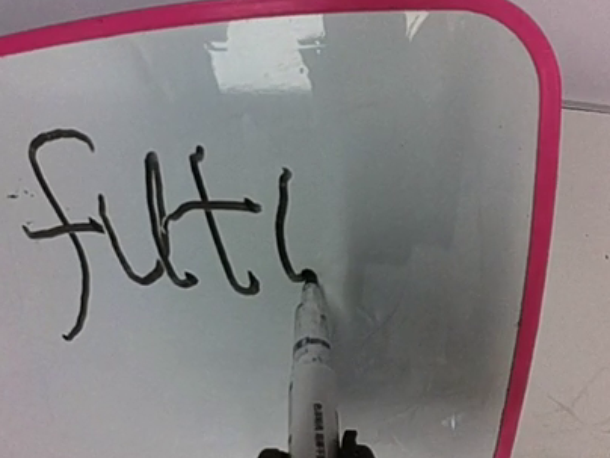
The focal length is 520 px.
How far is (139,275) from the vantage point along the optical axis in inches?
5.65

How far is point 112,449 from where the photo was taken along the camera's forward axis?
0.583 ft

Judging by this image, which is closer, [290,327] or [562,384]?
[290,327]

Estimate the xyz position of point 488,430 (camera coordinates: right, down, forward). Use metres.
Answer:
(0.058, 0.065, 0.151)

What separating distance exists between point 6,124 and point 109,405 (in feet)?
0.328

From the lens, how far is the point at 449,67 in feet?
0.364

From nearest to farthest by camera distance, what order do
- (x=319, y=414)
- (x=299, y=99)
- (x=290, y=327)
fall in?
(x=319, y=414)
(x=299, y=99)
(x=290, y=327)

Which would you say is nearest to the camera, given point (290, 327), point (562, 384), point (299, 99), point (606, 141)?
point (299, 99)

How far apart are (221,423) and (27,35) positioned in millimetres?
132

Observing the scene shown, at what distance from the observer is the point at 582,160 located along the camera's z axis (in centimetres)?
42.3

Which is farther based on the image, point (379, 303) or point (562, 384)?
point (562, 384)

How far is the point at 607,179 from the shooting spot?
40.7 centimetres

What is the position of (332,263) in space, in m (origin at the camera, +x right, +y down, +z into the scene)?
(0.007, 0.009, 0.134)

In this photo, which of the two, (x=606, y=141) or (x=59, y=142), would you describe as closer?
(x=59, y=142)

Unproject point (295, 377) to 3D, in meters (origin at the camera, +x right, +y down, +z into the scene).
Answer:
(-0.002, 0.031, 0.107)

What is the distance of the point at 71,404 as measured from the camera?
17.0 cm

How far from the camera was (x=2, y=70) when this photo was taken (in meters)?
0.122

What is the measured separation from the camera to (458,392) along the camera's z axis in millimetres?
147

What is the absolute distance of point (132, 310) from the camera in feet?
0.488

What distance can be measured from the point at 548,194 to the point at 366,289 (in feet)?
0.175

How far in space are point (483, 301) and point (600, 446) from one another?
227 millimetres

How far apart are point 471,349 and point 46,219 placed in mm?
128

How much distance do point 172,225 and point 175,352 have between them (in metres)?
0.043
